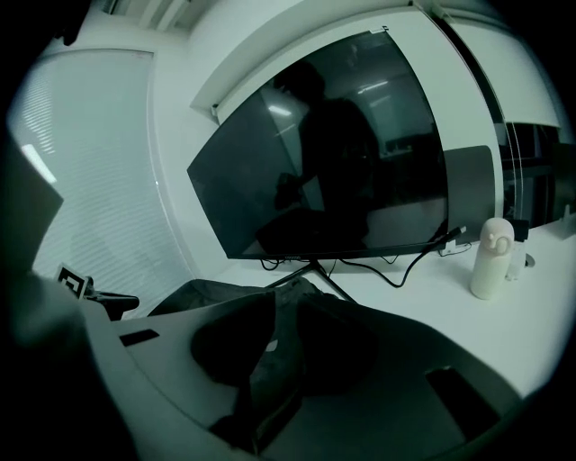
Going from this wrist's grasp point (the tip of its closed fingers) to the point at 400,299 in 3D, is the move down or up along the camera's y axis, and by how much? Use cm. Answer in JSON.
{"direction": "down", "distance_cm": 9.0}

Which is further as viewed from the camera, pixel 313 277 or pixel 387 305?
pixel 313 277

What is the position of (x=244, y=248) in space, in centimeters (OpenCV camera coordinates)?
(-13.9, 6.3, 41.6)

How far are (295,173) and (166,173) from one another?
659 millimetres

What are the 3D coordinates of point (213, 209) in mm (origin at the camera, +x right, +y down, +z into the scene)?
(-242, -62, 407)

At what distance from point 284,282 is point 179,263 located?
511 millimetres

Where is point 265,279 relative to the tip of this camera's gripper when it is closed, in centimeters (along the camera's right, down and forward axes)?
(-7.1, 12.6, 34.7)

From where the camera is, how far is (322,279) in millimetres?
361

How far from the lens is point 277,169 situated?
24.9cm

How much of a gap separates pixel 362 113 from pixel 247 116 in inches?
8.32

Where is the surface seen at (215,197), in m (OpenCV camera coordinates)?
(-0.220, -0.093, 0.377)

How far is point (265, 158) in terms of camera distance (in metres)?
0.250

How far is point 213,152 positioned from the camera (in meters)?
0.305

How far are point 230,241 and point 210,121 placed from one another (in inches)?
33.54

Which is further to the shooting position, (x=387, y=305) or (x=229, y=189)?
(x=229, y=189)

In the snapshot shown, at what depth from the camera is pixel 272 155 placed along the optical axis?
9.46 inches

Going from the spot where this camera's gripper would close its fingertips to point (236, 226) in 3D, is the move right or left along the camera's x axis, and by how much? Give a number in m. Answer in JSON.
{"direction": "left", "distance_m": 0.147}

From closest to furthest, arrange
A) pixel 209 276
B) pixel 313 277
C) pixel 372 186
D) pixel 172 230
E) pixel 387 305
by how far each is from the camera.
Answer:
pixel 372 186 → pixel 387 305 → pixel 313 277 → pixel 172 230 → pixel 209 276

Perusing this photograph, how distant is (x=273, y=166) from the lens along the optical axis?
25.0cm

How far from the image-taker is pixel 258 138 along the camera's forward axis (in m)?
0.235

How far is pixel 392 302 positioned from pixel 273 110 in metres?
0.432

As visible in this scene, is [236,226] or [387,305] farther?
[236,226]

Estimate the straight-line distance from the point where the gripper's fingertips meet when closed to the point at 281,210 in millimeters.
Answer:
203

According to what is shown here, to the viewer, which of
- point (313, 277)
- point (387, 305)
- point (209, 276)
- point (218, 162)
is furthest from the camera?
point (209, 276)

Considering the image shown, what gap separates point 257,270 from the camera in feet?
1.768

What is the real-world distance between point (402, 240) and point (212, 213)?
0.511 m

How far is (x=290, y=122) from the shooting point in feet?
0.649
